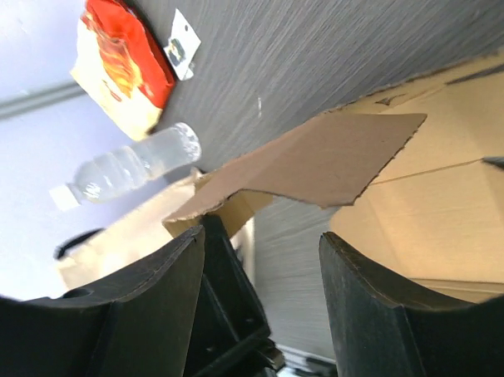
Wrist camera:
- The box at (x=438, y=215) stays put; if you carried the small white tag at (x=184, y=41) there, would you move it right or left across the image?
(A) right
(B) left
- (A)
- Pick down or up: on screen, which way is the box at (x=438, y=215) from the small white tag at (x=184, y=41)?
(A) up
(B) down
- (B)
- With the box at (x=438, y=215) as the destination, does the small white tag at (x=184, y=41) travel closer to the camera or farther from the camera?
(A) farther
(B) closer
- (B)
